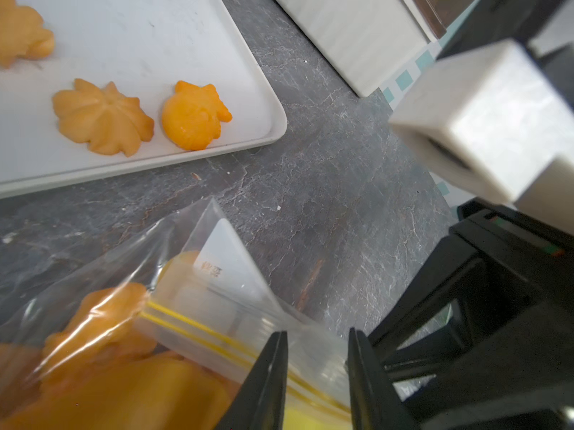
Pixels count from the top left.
Question: Mirror this picture across its horizontal midline: is the white tray near (141,43) now right or left of centre?
A) right
B) left
Answer: B

Question: To hold on to the flower-shaped cookie near (103,118) for as long as possible while panning, which way should the camera go, right or left?
A) left
B) right
Answer: A

